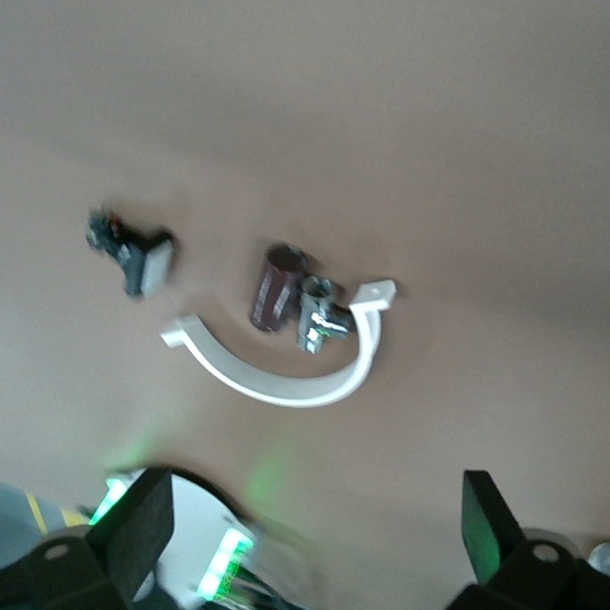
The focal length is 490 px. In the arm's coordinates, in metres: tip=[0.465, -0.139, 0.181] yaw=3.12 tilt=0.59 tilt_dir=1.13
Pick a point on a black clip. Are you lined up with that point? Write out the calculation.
Black clip: at (136, 256)
Spot straight below the gripper: (407, 238)
Offset right in the image ≈ -0.184 m
Offset up in the image ≈ -0.018 m
Image right, in the arm's axes = (cos(yaw), sin(yaw)) = (cos(3.12), sin(3.12)) = (-1.000, 0.022)
Image up, in the arm's axes = (-sin(yaw), cos(yaw)) = (-0.022, -1.000)
Move = offset right × image right + offset up × image up = -0.184 × (-1.000, 0.022) + (-0.018) × (-0.022, -1.000) = (0.184, 0.014) m
Goal = tip + move = (0.465, -0.139) + (0.184, 0.014) = (0.649, -0.125) m
Distance to move = √(0.184² + 0.014²) = 0.185 m
Lined up (within 0.02 m)? 0.185 ≥ 0.02, so no
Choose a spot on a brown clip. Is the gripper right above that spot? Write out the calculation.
Brown clip: at (276, 287)
Spot straight below the gripper: (407, 238)
Offset right in the image ≈ -0.083 m
Offset up in the image ≈ -0.034 m
Image right, in the arm's axes = (cos(yaw), sin(yaw)) = (cos(3.12), sin(3.12)) = (-1.000, 0.022)
Image up, in the arm's axes = (-sin(yaw), cos(yaw)) = (-0.022, -1.000)
Move = offset right × image right + offset up × image up = -0.083 × (-1.000, 0.022) + (-0.034) × (-0.022, -1.000) = (0.084, 0.032) m
Goal = tip + move = (0.465, -0.139) + (0.084, 0.032) = (0.549, -0.107) m
Distance to move = √(0.084² + 0.032²) = 0.090 m
Lined up (within 0.02 m)? 0.090 ≥ 0.02, so no
